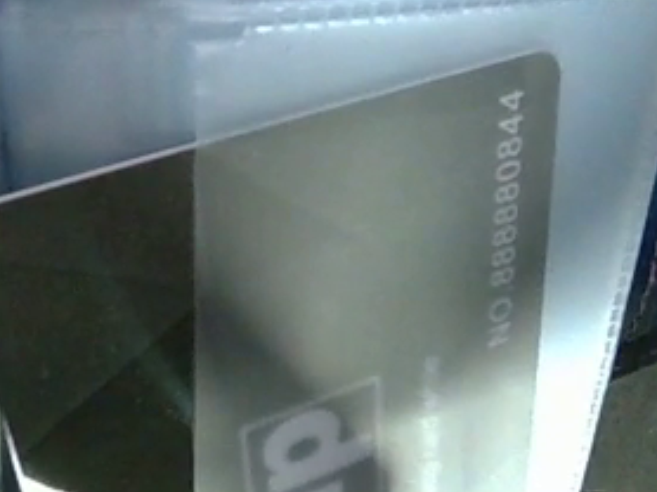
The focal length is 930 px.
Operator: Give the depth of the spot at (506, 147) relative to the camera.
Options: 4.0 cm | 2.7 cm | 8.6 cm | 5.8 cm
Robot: 8.6 cm
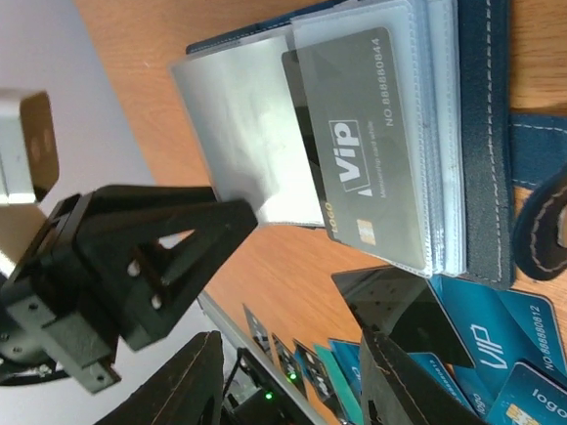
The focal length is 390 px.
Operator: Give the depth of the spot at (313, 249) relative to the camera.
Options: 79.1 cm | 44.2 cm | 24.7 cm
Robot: 24.7 cm
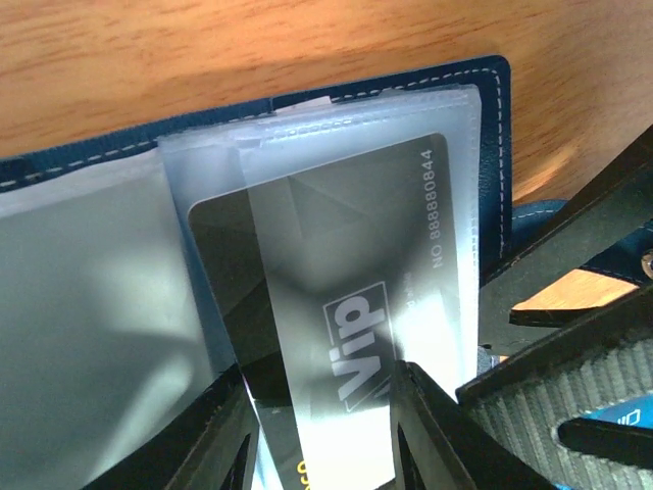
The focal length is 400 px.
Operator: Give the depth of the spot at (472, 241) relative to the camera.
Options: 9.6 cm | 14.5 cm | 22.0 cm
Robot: 9.6 cm
